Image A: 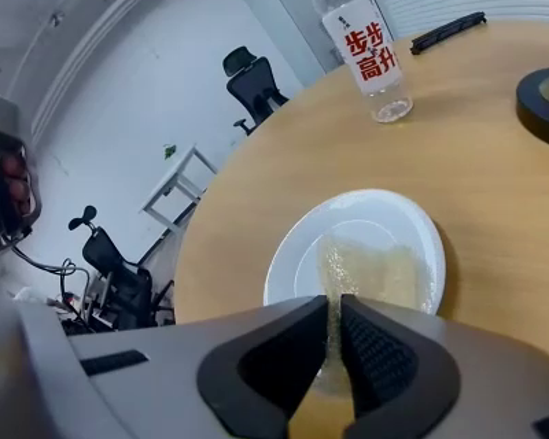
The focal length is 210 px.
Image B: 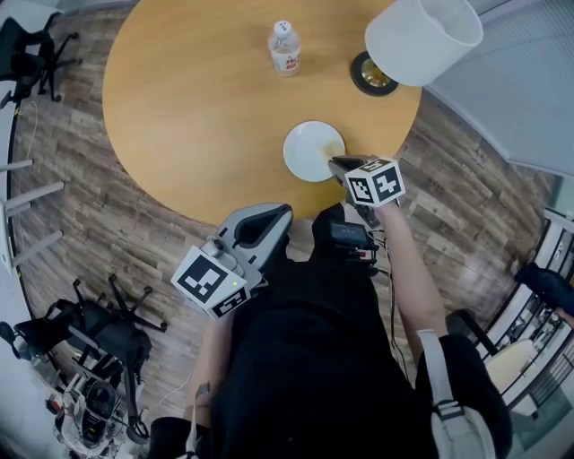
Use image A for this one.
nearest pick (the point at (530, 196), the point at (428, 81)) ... the point at (530, 196)
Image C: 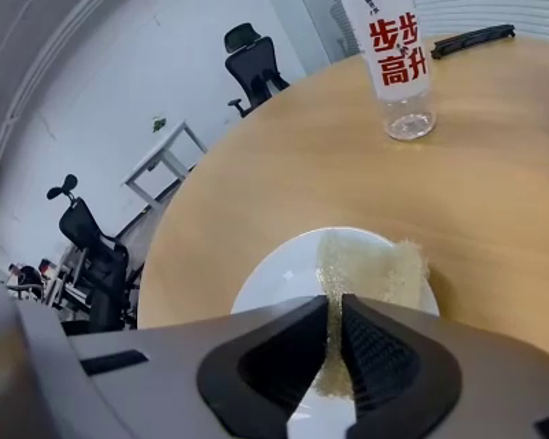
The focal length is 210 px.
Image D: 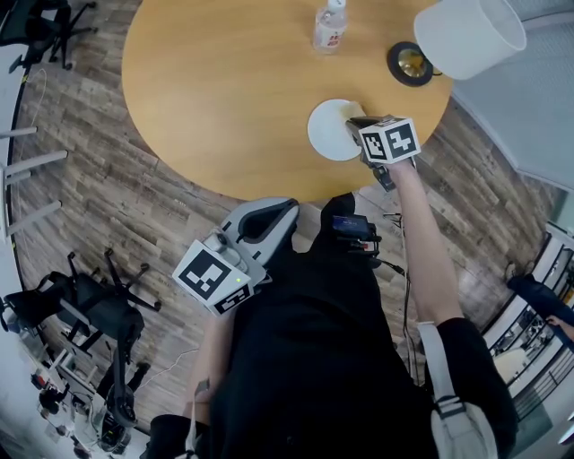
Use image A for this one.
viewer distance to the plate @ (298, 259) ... 19.4 cm
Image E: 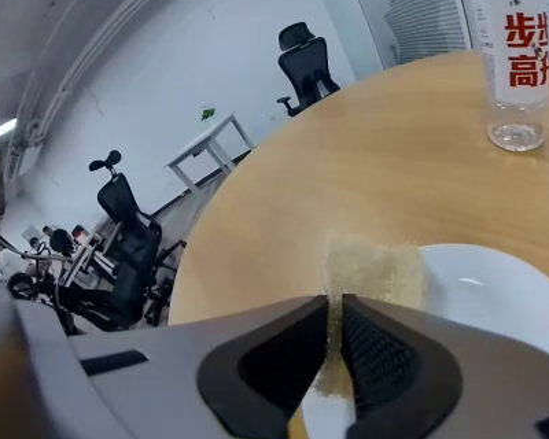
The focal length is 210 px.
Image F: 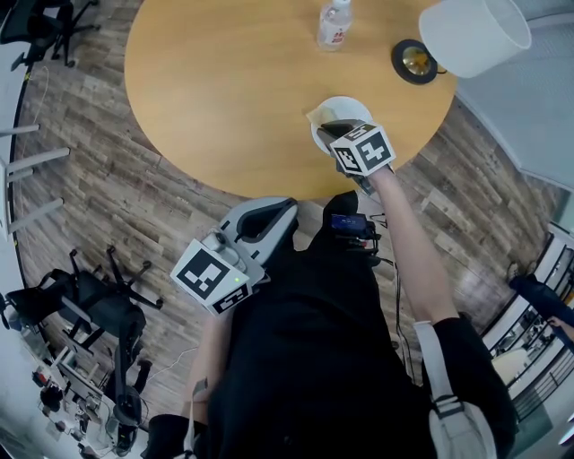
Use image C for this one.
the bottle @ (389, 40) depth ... 11.4 cm
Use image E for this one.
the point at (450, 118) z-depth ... 18.8 cm
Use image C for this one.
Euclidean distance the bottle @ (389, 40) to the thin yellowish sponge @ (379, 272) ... 18.4 cm
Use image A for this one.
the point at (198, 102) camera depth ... 264.3 cm
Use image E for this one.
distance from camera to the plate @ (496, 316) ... 6.5 cm
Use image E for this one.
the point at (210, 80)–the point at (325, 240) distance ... 318.6 cm
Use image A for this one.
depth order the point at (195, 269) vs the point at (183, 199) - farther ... the point at (183, 199)
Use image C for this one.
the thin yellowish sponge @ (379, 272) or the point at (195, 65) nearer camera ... the thin yellowish sponge @ (379, 272)
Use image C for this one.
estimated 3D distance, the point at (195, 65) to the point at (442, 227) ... 317.8 cm
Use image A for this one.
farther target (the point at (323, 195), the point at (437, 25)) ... the point at (437, 25)
